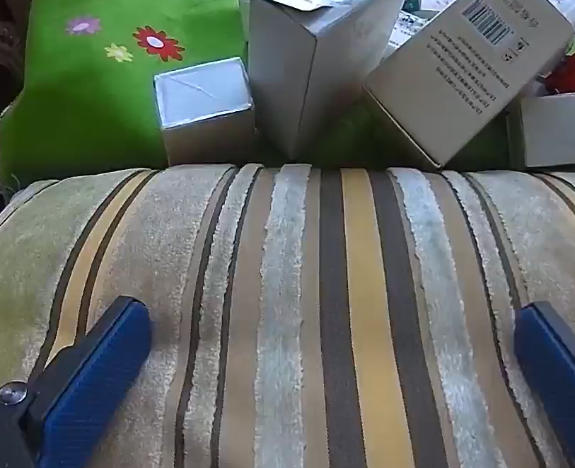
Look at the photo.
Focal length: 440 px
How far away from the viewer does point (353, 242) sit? About 12.6 cm
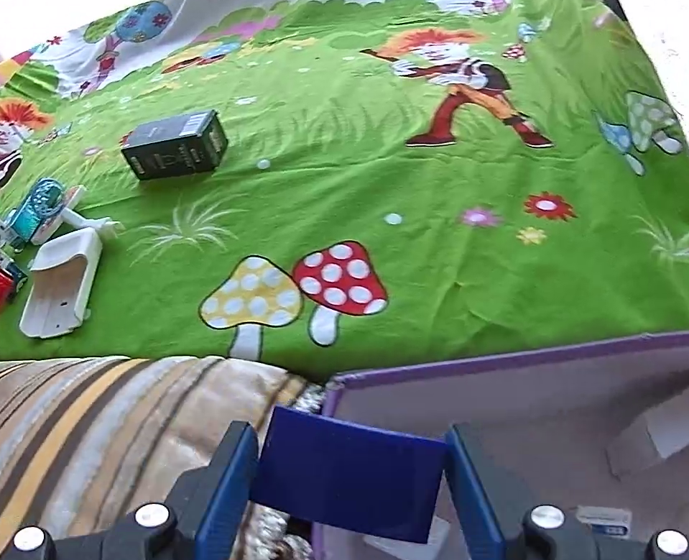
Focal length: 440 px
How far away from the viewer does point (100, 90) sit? About 55.1 cm
